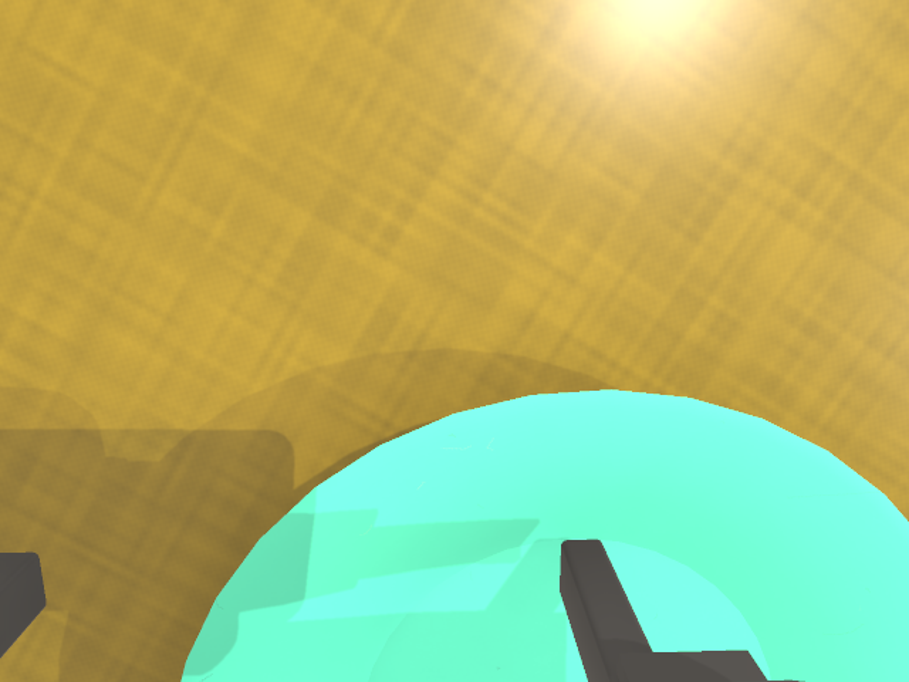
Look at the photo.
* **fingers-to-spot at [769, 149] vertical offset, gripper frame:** up: 75 millimetres
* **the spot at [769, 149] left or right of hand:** right
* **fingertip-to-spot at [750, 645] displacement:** right: 89 millimetres; down: 24 millimetres; forward: 7 millimetres
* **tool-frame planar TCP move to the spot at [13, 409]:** left: 57 millimetres; up: 27 millimetres
